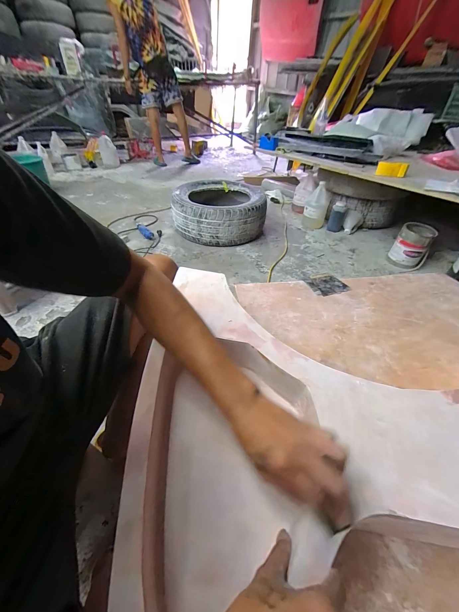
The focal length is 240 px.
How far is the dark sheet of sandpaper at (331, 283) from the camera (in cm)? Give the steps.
Edges: (308, 283), (349, 288)
Physical size ≈ 13.6 cm
Size in pixels = √((349 − 308)² + (288 − 283)²) = 41 px
Depth = focal length × physical size / size in pixels = 240 × 13.6 / 41 = 79.6 cm
